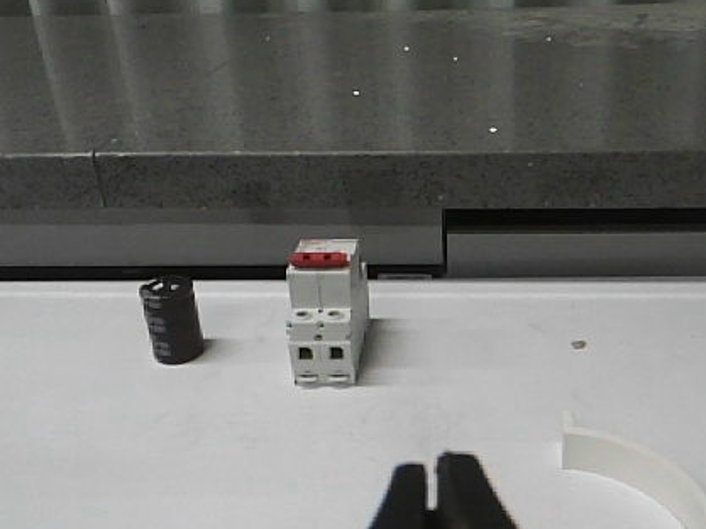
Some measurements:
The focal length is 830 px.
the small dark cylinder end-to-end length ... 0.052 metres
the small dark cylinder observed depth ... 0.483 metres
